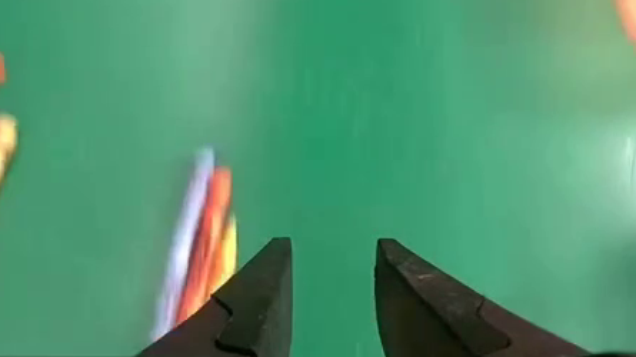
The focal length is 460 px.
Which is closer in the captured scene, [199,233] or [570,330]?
[199,233]

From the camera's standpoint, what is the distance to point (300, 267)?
19.1cm

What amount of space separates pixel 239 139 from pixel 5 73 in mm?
106

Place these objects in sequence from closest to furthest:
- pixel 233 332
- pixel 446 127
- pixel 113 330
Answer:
pixel 233 332, pixel 113 330, pixel 446 127

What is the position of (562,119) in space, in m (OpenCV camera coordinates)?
(0.123, -0.030, 0.240)

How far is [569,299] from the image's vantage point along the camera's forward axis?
207 mm

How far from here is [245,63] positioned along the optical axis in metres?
0.220

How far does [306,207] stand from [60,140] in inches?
4.24

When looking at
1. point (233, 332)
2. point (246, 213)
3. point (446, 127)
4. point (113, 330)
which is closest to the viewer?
point (233, 332)

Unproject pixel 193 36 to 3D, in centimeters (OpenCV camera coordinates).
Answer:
(-5.9, -6.8, 22.0)

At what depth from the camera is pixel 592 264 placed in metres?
0.214

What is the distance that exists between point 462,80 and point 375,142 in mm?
60

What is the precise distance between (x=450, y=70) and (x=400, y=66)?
2.6cm

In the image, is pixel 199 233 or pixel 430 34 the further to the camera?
pixel 430 34

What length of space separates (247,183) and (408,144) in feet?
0.251

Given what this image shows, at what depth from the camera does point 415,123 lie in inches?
8.82

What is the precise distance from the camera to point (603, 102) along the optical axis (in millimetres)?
248

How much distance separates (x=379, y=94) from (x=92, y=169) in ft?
0.438

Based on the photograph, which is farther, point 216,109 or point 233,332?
point 216,109

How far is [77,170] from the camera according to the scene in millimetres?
189

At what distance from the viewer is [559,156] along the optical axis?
0.759ft

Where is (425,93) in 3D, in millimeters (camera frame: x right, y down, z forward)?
(52, -42, 231)

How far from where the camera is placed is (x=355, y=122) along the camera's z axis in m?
0.219
